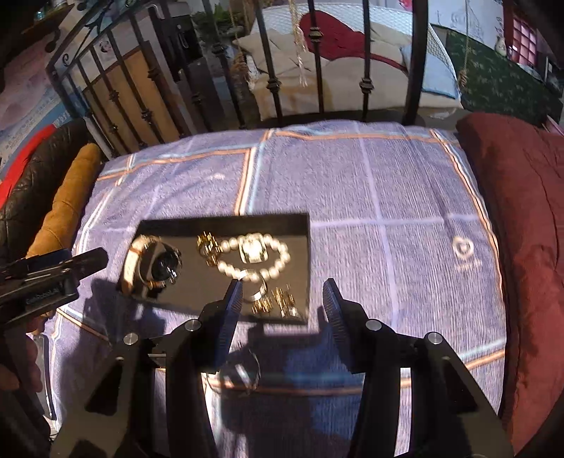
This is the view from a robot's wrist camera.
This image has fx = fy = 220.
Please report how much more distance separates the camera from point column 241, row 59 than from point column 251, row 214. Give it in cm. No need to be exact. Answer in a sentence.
Relative to point column 251, row 214, point column 241, row 59 is further back by 59 cm.
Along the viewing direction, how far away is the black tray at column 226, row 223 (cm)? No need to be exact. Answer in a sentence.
The range from the camera to the black tray at column 226, row 223 is 21 cm.
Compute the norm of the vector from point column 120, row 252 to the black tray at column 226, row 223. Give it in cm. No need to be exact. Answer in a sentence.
The estimated distance from the black tray at column 226, row 223 to point column 120, row 252 is 18 cm.
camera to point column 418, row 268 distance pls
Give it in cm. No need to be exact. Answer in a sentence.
Point column 418, row 268 is at a depth of 18 cm.
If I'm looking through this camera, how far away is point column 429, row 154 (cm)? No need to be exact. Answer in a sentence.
The camera depth at point column 429, row 154 is 25 cm.
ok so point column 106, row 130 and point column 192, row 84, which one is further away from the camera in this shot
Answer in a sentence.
Out of point column 106, row 130 and point column 192, row 84, the one further from the camera is point column 106, row 130.
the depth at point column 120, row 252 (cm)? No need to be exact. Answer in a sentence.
Relative to the camera, point column 120, row 252 sits at a depth of 24 cm.
